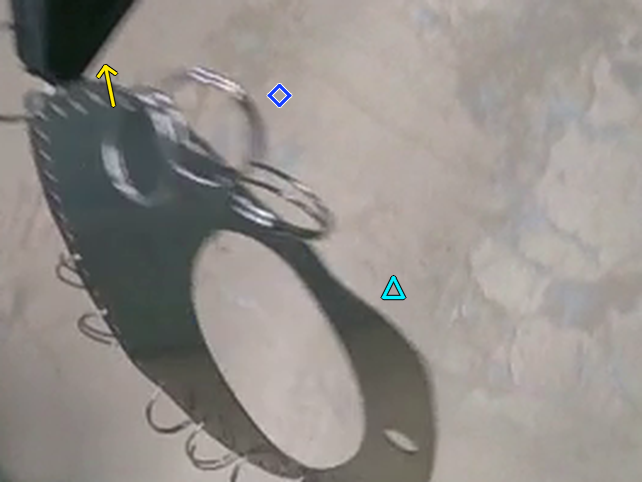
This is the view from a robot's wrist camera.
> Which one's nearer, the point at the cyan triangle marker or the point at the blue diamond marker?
the point at the cyan triangle marker
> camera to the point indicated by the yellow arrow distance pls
629 mm
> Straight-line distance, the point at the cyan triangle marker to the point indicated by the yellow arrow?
250 mm
